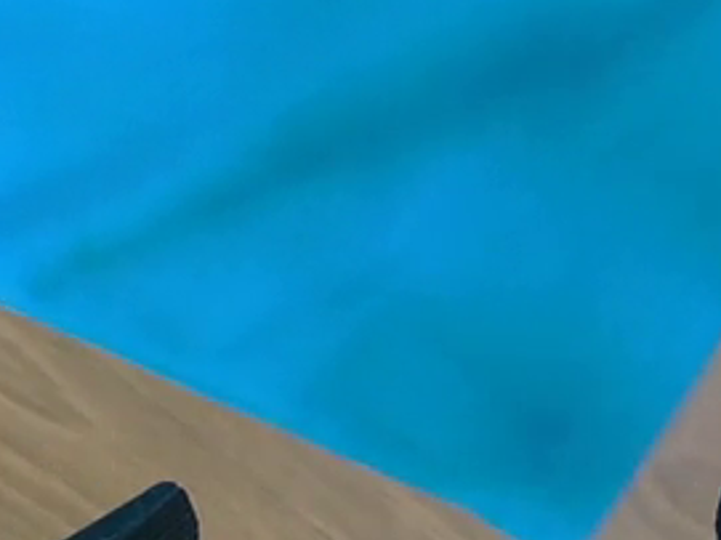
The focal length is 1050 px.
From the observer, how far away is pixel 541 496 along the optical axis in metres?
0.219

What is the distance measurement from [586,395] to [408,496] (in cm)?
4.6

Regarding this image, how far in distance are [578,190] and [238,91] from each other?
64 mm

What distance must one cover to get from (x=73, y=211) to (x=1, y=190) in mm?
14

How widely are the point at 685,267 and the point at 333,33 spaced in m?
0.078

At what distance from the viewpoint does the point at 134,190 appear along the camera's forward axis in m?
0.206

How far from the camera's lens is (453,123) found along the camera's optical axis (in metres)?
0.191

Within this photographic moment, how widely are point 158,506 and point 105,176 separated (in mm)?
87

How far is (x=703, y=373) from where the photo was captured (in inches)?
7.99

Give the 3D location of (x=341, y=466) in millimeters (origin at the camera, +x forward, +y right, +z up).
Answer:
(226, -4, -43)

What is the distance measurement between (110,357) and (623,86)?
11.9cm

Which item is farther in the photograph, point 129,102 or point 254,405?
point 254,405

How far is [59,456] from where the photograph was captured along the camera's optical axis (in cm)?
23.8

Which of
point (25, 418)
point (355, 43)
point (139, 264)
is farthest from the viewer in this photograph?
point (25, 418)

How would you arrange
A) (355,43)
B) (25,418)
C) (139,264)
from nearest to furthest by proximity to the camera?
(355,43) < (139,264) < (25,418)

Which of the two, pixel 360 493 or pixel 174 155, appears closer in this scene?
pixel 174 155

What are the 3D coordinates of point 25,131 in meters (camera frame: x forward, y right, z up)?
(0.206, -0.062, 0.025)

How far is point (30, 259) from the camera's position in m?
0.216

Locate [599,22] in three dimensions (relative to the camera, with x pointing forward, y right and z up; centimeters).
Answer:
(18.0, 4.1, 4.2)

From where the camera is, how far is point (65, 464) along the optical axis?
23.8 centimetres

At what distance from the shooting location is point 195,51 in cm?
19.5

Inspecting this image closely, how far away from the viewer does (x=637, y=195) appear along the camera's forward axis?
0.630 feet
